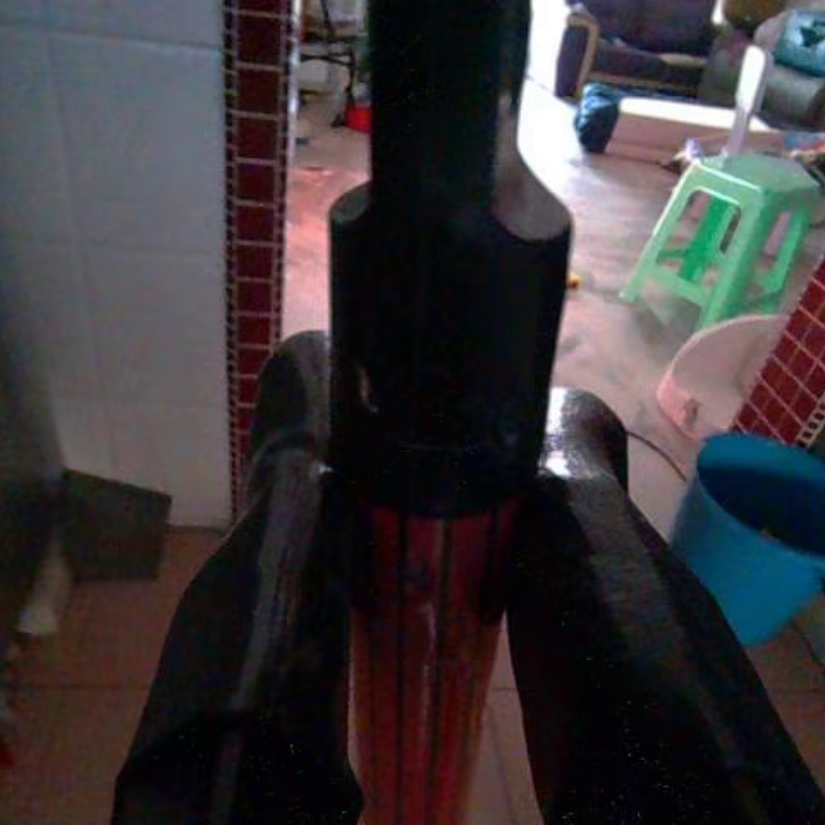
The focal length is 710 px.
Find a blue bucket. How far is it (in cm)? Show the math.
Pixel: (765, 545)
Endpoints: (707, 440), (819, 590)
Apparent span = √((819 − 707)² + (590 − 440)²) = 187 px
Real span ≈ 27.1 cm
Distance = focal length × real span / apparent span = 710 × 27.1 / 187 = 102.9 cm
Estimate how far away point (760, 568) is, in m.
0.980
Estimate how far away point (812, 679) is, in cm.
107.8
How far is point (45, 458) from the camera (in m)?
1.021
